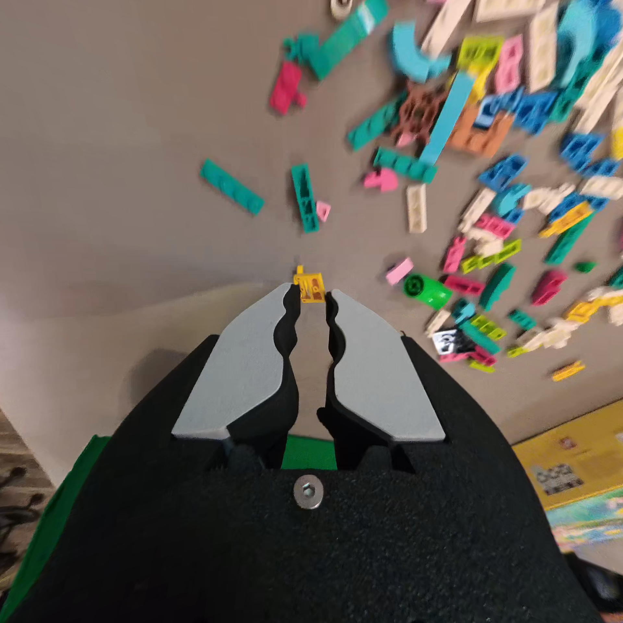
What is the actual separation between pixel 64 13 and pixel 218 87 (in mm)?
57

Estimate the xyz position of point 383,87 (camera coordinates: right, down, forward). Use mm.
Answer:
(31, -97, 113)

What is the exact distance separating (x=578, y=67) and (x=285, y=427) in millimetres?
181

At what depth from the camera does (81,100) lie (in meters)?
0.112

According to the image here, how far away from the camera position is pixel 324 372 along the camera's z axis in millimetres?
216

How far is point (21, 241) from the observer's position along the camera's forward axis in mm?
145

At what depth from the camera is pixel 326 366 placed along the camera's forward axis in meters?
0.212

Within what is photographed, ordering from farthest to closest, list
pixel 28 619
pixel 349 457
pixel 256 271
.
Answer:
1. pixel 349 457
2. pixel 256 271
3. pixel 28 619

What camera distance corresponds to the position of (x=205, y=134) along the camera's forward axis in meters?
0.120

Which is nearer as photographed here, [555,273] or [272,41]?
[272,41]

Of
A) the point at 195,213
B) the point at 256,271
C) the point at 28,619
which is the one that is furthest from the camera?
the point at 256,271

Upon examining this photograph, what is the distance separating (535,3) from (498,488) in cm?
16.4

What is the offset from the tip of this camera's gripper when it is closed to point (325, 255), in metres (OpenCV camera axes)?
(0.008, -0.024, 0.014)

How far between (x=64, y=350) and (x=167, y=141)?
0.557 feet

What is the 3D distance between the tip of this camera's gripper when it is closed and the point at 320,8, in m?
0.114

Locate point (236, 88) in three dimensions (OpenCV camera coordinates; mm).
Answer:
(-32, -95, 112)

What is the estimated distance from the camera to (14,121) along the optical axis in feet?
0.375

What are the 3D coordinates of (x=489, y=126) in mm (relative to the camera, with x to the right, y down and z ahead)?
(79, -83, 117)

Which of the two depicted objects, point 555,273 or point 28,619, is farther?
point 555,273

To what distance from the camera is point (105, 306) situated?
0.171 meters

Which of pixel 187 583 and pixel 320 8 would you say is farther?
pixel 320 8

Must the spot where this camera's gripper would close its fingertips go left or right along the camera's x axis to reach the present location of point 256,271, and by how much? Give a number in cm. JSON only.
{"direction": "left", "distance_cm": 3.4}

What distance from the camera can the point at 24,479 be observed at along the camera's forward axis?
1.648 m

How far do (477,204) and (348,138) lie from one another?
0.077 meters

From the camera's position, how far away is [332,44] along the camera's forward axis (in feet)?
0.328

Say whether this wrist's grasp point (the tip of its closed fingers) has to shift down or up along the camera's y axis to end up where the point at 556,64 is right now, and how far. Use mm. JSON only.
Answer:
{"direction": "up", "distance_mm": 94}

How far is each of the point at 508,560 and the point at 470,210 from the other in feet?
0.483
